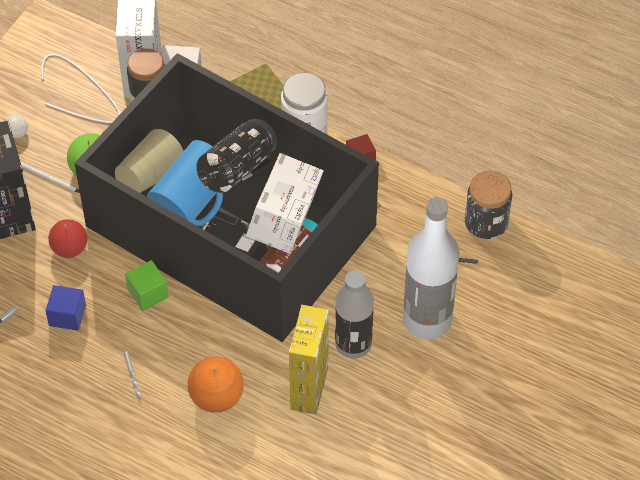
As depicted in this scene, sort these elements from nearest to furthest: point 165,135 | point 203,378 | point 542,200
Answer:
point 203,378, point 165,135, point 542,200

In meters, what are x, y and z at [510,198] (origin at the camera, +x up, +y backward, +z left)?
(0.064, -2.967, -0.295)

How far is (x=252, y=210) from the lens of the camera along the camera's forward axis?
304.7 cm

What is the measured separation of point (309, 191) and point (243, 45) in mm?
1261

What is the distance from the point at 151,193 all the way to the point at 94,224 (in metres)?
0.140

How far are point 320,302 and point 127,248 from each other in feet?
1.040

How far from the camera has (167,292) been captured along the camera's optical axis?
2948 millimetres

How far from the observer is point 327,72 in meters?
4.061

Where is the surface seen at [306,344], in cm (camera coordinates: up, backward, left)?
(-14.8, -271.7, 1.9)

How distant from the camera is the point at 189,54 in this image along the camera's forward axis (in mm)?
3158

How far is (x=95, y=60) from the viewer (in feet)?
10.584

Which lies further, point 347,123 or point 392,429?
point 347,123

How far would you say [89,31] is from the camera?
10.700 feet

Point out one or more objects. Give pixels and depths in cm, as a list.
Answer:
- bottle (354,317): 280.1 cm
- cup (149,160): 296.2 cm

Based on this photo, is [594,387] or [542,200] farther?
[542,200]

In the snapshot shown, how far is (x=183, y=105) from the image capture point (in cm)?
309.7

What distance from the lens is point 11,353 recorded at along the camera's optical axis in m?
2.906

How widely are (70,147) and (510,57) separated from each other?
1331mm
